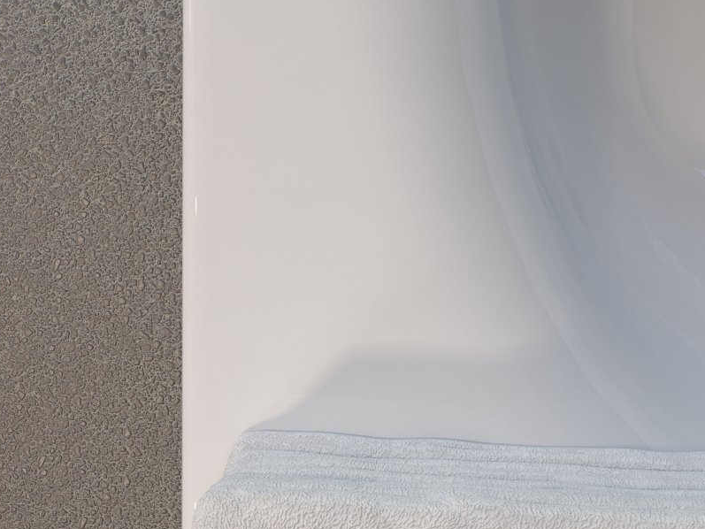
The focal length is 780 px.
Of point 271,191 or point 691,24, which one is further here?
point 691,24

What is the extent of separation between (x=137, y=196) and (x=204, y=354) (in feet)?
1.80

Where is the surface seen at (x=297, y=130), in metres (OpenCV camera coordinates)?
(-0.03, -0.08, 0.46)

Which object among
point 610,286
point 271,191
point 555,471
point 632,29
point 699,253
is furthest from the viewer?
point 632,29

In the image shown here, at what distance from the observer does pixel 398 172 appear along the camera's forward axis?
46 centimetres

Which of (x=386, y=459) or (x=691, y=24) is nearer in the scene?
(x=386, y=459)

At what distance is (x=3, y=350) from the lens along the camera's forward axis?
0.95 m

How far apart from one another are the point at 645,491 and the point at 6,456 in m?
0.81

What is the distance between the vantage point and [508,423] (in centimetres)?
46

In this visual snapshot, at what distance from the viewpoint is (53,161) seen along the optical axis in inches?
37.6

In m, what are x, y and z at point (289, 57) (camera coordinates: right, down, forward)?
(-0.04, -0.12, 0.45)

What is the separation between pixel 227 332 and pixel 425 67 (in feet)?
0.64

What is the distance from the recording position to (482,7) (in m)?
0.51

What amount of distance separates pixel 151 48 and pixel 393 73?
1.92ft

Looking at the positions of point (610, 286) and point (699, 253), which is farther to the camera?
point (699, 253)

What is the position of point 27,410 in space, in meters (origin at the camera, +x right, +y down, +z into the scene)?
(-0.40, 0.18, 0.95)

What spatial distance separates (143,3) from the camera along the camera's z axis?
956 mm

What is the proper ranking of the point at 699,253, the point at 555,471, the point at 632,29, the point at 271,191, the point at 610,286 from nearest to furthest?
the point at 555,471, the point at 271,191, the point at 610,286, the point at 699,253, the point at 632,29

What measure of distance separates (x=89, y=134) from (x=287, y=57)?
1.89ft

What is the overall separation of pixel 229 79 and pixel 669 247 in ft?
1.80

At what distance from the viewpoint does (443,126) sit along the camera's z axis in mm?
469

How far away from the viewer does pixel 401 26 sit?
1.51 feet

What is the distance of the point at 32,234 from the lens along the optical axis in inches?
37.6
